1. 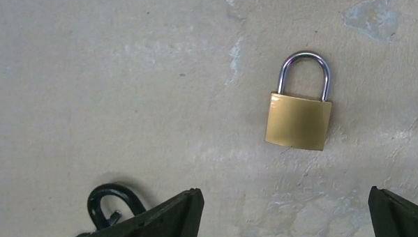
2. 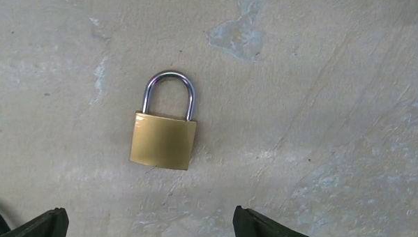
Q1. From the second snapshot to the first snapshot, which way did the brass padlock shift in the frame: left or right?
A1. right

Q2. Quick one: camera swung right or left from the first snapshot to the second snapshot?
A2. right

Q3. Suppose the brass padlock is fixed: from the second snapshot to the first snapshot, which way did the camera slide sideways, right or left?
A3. left

